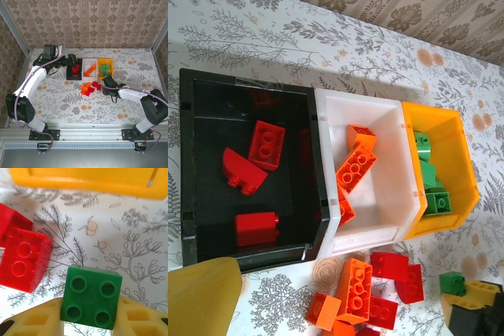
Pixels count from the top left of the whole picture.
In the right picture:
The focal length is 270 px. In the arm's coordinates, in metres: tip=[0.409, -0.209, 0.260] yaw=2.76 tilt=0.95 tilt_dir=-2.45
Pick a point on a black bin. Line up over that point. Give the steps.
Black bin: pixel (185, 175)
Going straight down, the gripper lands at: (253, 267)
Offset right in the image ≈ -0.067 m
Offset up in the image ≈ 0.068 m
Image right, in the arm's axes = (cos(yaw), sin(yaw)) = (cos(2.76), sin(2.76)) = (-0.928, 0.372)
Image up, in the arm's axes = (-sin(yaw), cos(yaw)) = (-0.372, -0.928)
Move = offset right × image right + offset up × image up = -0.067 × (-0.928, 0.372) + 0.068 × (-0.372, -0.928) = (0.037, -0.088) m
Goal = tip + move = (0.409, -0.209) + (0.037, -0.088) = (0.446, -0.297) m
Distance to move = √(0.037² + (-0.088)²) = 0.095 m
Lined up already (within 0.02 m)? 0.095 ≥ 0.02, so no
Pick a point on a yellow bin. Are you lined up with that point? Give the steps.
Yellow bin: pixel (459, 175)
Going straight down, the gripper lands at: (253, 267)
Offset right in the image ≈ 0.275 m
Offset up in the image ≈ 0.131 m
Image right, in the arm's axes = (cos(yaw), sin(yaw)) = (cos(2.76), sin(2.76)) = (-0.928, 0.372)
Image up, in the arm's axes = (-sin(yaw), cos(yaw)) = (-0.372, -0.928)
Move = offset right × image right + offset up × image up = 0.275 × (-0.928, 0.372) + 0.131 × (-0.372, -0.928) = (-0.304, -0.019) m
Goal = tip + move = (0.409, -0.209) + (-0.304, -0.019) = (0.105, -0.228) m
Distance to move = √((-0.304)² + (-0.019)²) = 0.305 m
Lined up (within 0.02 m)? 0.305 ≥ 0.02, so no
